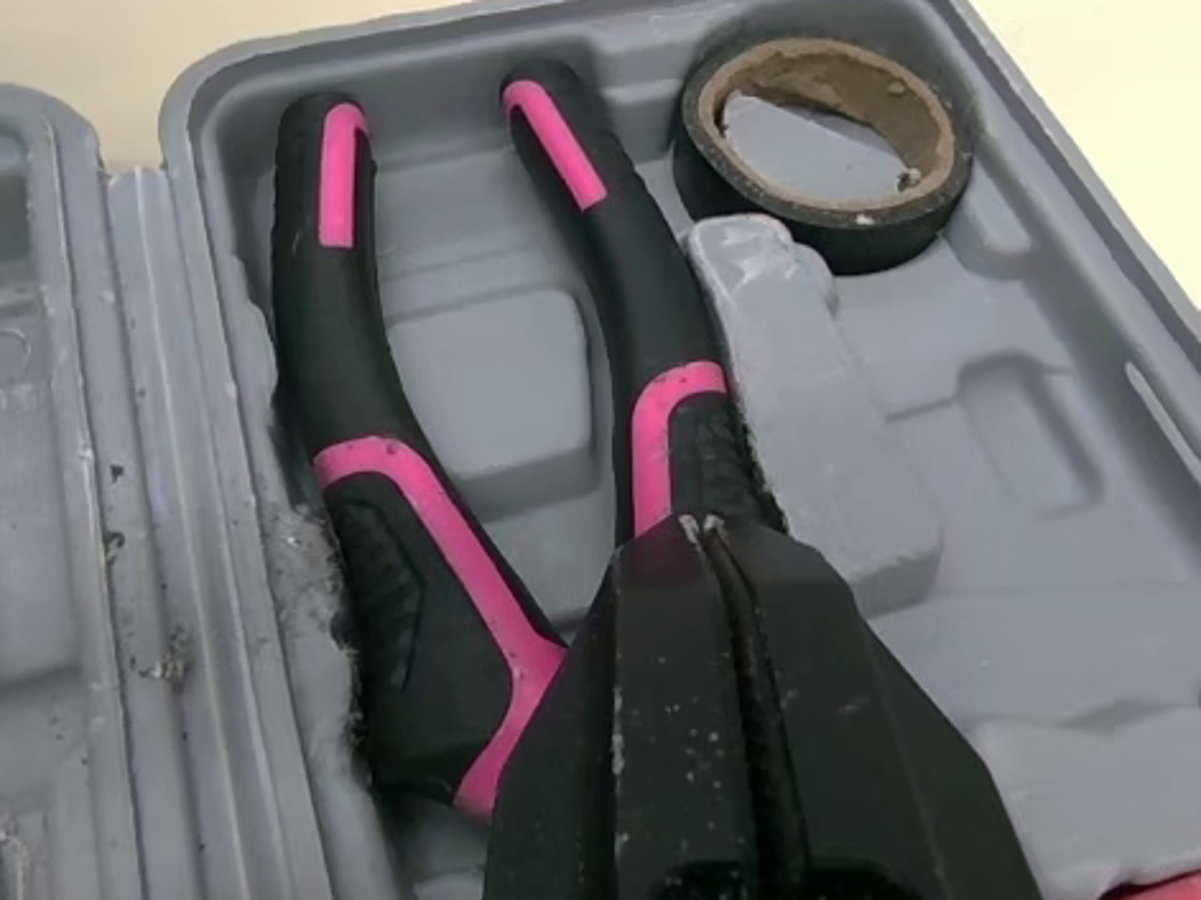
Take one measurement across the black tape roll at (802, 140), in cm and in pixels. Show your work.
Physical span ≈ 4.1 cm
Edge pixels: (685, 93), (957, 202)
Apparent span = √((957 - 685)² + (202 - 93)²) = 293 px
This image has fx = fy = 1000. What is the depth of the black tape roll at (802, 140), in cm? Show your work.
Depth = focal length × physical span / apparent span = 1000 × 4.1 / 293 = 14.0 cm
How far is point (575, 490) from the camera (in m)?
0.12
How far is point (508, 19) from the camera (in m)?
0.14
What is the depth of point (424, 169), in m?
0.14
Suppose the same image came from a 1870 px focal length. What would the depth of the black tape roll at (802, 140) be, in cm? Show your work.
Depth = focal length × physical span / apparent span = 1870 × 4.1 / 293 = 26.2 cm
